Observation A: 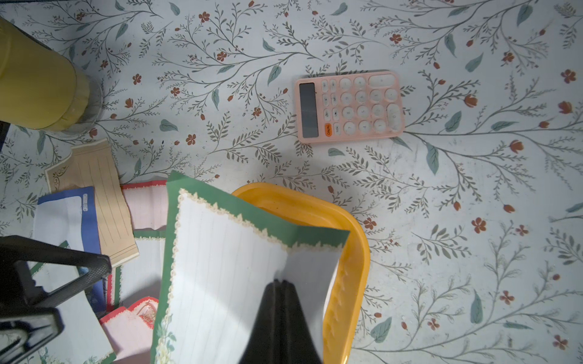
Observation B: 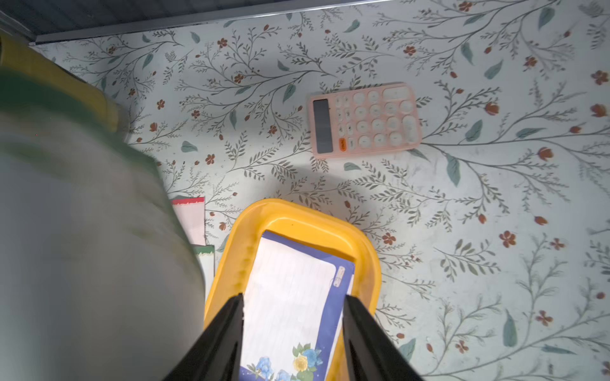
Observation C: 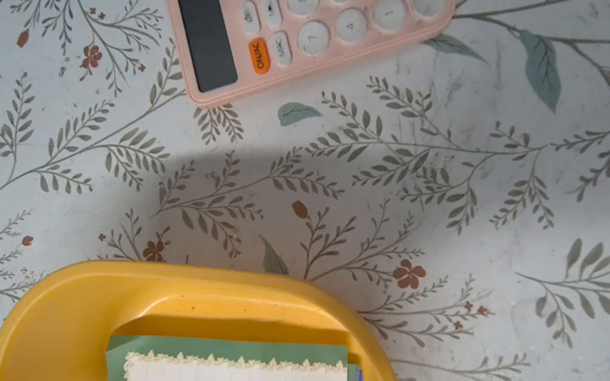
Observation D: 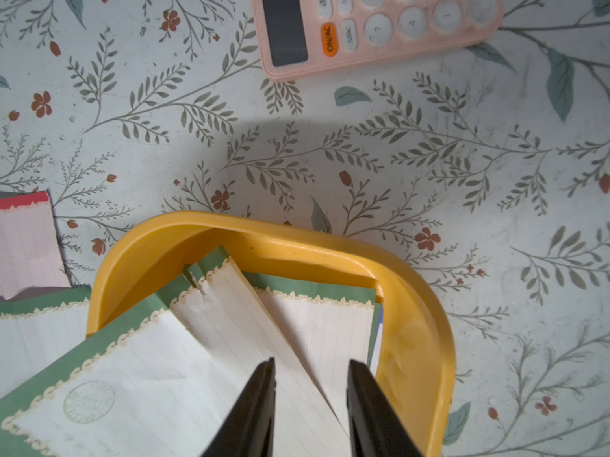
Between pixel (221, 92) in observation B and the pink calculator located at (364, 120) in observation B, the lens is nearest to the pink calculator located at (364, 120) in observation B.
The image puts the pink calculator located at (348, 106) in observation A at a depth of 27.6 cm.
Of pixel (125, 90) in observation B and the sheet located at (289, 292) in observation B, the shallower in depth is the sheet located at (289, 292) in observation B.
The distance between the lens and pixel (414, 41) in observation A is 29.0 cm.
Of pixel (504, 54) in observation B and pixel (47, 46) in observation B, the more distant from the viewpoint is pixel (47, 46) in observation B.
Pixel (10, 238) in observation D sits 19.9 cm from the camera.
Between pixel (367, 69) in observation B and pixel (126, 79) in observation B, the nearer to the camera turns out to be pixel (367, 69) in observation B.
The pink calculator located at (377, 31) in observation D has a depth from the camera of 14.8 cm.
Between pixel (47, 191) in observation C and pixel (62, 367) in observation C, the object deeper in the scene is pixel (47, 191) in observation C.
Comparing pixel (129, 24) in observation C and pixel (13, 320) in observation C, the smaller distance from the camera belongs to pixel (13, 320) in observation C.
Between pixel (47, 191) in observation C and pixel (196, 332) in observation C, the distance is 12.0 cm.
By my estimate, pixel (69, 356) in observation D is 12.4 cm from the camera.
